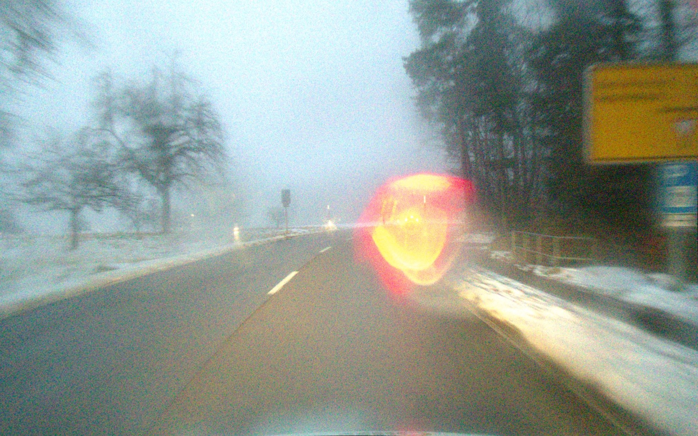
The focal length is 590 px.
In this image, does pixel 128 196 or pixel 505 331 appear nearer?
pixel 505 331

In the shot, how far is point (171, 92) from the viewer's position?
41.4 m

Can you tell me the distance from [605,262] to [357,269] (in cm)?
684

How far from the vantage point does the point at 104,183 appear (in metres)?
26.2

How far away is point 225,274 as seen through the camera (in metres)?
14.7

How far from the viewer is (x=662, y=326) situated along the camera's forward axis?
8301 millimetres

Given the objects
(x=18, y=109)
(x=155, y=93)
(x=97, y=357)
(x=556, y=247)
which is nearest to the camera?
(x=97, y=357)

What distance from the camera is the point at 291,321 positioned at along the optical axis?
8405 mm

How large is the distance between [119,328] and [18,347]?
1267mm

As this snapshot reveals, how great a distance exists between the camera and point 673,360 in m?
5.77

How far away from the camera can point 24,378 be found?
554 centimetres

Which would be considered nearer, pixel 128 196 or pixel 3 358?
pixel 3 358

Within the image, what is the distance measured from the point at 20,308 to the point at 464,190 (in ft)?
109

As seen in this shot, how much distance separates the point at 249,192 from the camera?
27.4 metres

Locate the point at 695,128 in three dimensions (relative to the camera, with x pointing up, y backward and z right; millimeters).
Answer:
(1481, -10543, 6124)

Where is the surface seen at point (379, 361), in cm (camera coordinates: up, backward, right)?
(-152, -634, 27)

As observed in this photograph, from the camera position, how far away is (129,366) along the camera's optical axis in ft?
19.3

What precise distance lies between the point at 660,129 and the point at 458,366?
7020mm

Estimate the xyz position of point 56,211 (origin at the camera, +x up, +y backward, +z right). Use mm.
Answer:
(109, -24484, -12424)

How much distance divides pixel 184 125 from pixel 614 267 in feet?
110

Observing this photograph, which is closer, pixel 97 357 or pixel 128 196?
pixel 97 357

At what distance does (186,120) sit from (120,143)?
4844 mm

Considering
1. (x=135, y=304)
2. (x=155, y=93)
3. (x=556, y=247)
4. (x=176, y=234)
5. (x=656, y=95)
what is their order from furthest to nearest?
(x=176, y=234) → (x=155, y=93) → (x=556, y=247) → (x=656, y=95) → (x=135, y=304)
